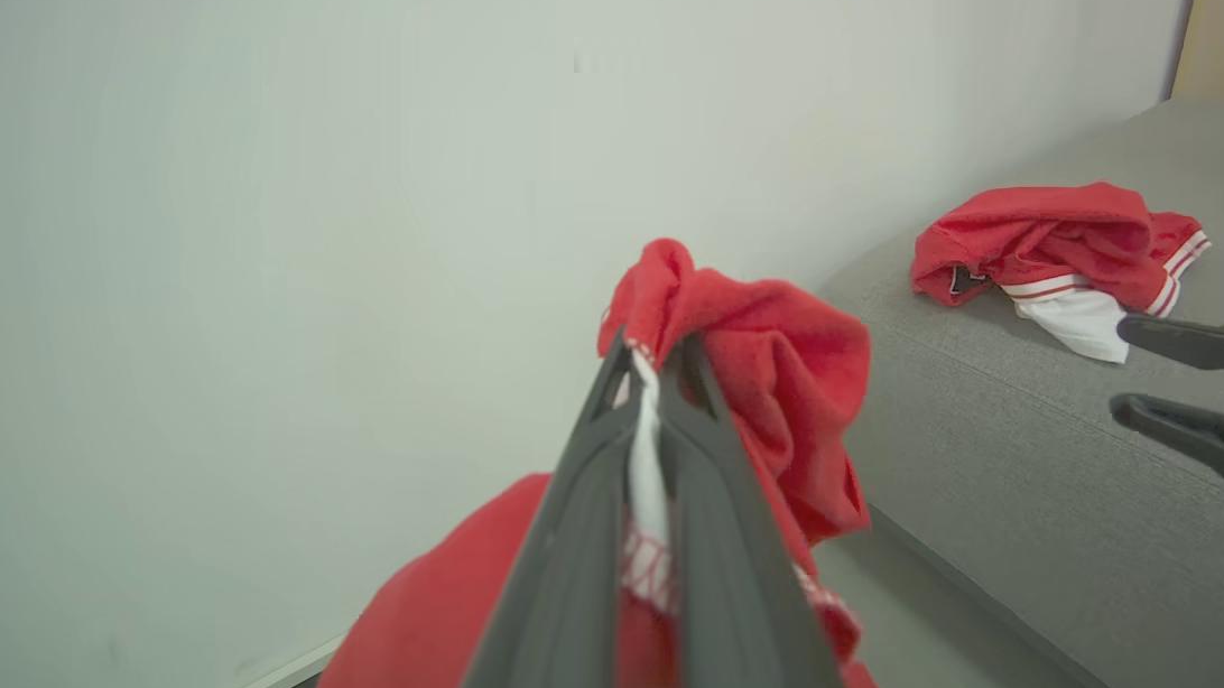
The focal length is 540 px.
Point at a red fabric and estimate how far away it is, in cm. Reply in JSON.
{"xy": [1027, 236], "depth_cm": 44.1}
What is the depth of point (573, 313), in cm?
60.3
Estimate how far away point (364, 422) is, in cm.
52.4
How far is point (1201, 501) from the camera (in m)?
0.34
